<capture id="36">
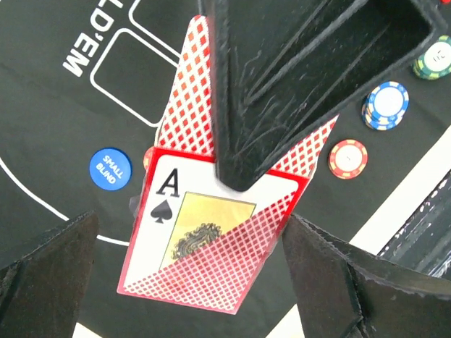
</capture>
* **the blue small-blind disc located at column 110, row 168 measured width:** 0.05 meters.
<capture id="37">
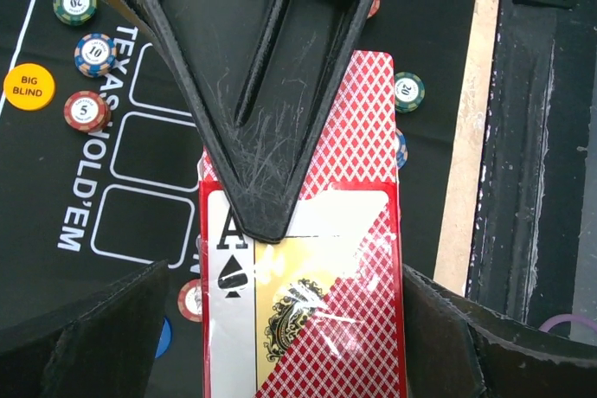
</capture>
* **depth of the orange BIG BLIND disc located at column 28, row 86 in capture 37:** 0.38 meters.
